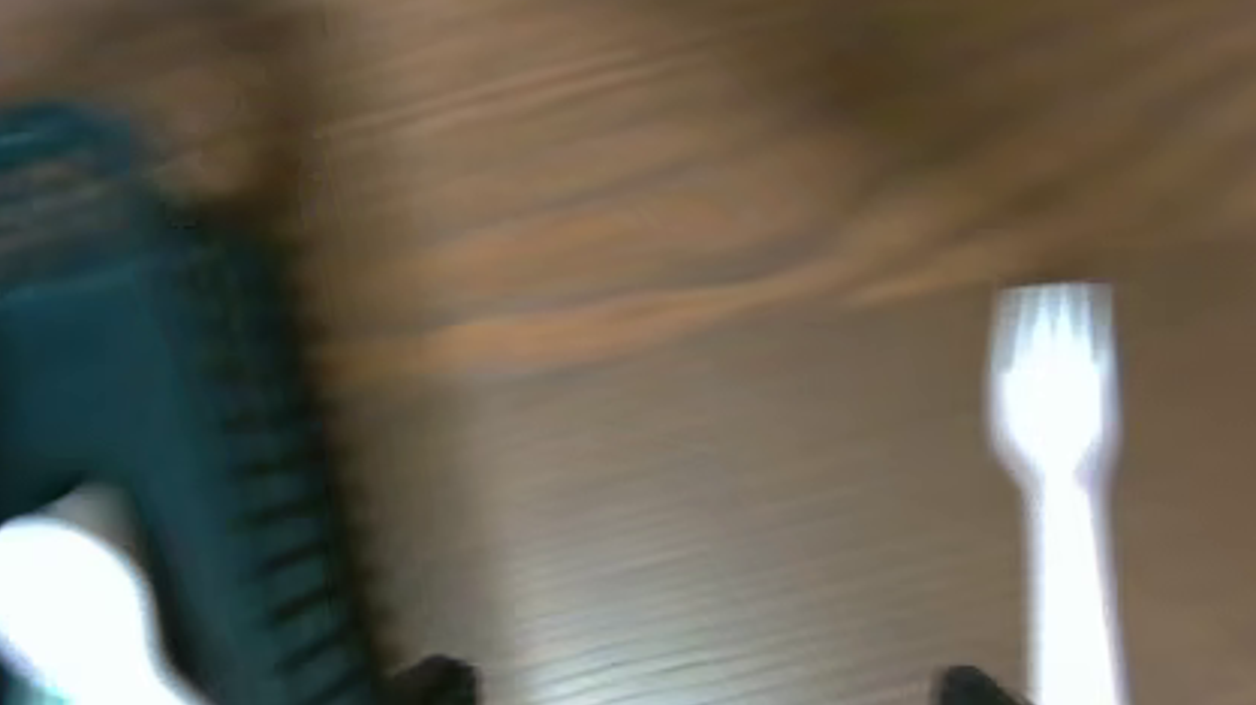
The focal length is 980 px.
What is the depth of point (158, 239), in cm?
20.7
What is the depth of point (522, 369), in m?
0.288
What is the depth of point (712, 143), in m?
0.286
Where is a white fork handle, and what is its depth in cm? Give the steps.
Pixel: (1079, 700)
Endpoints: (1034, 644), (1118, 634)
Span in pixels = √((1118 − 1034)² + (644 − 634)²) = 85 px
Real span ≈ 2.4 cm
Depth = focal length × real span / span in pixels = 980 × 2.4 / 85 = 27.7 cm
